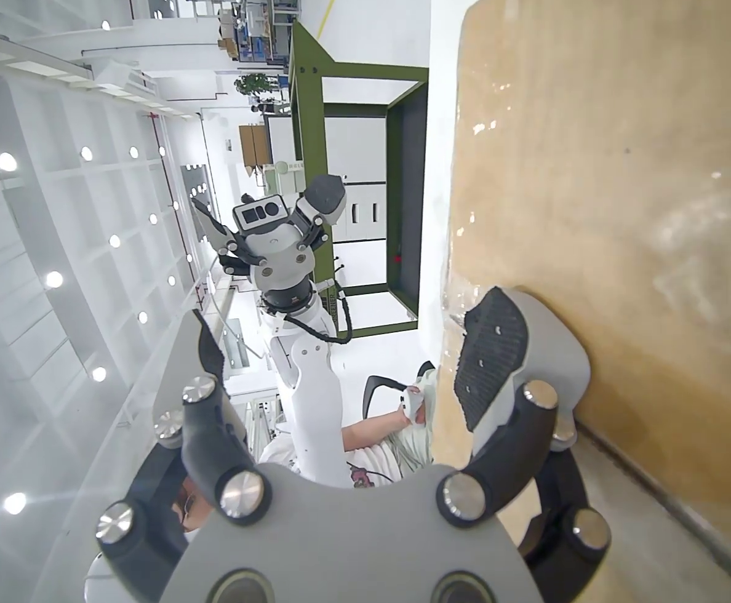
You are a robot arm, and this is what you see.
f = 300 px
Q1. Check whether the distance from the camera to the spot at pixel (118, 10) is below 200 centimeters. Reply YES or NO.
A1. NO

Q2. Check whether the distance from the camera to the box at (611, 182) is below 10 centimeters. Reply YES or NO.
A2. YES

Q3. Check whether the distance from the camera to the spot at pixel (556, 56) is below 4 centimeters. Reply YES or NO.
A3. NO

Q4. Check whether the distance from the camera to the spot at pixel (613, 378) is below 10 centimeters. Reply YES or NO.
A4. YES

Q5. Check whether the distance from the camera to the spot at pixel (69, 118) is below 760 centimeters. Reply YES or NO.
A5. YES

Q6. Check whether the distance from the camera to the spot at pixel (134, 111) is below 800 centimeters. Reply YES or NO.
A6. YES

